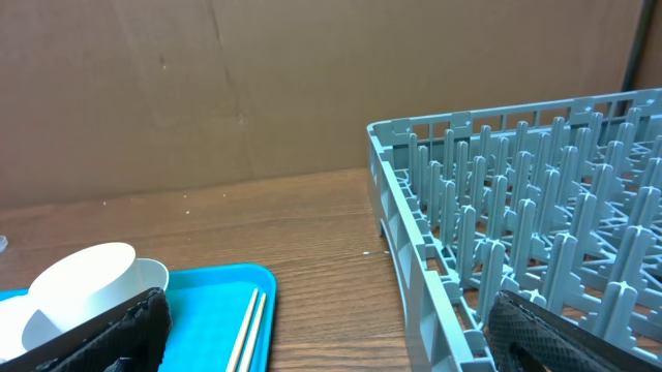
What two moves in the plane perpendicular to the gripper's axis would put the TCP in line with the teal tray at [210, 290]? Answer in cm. Move the gripper 13.3 centimetres to the left and 19.2 centimetres down.
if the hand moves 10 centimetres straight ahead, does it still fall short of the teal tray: yep
